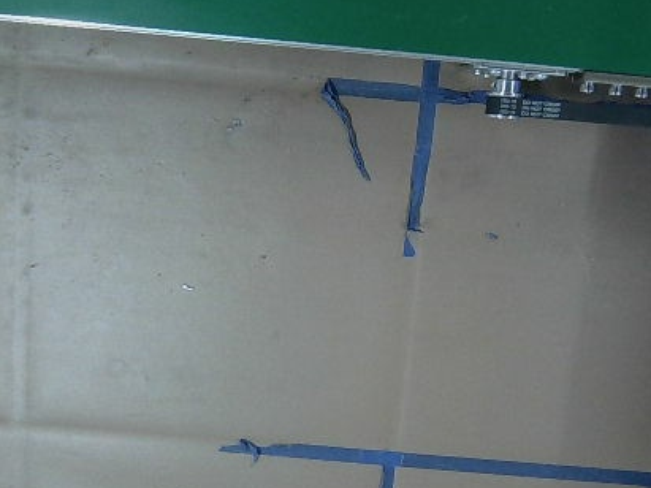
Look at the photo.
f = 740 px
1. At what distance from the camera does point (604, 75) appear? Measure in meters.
0.372 metres.
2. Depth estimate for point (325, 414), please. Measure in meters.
0.488 metres.
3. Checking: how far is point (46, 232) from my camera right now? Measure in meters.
0.475 metres.
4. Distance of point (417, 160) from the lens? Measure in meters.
0.457 metres.
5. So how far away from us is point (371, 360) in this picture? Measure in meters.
0.480 metres.
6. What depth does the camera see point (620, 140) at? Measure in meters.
0.449 metres.
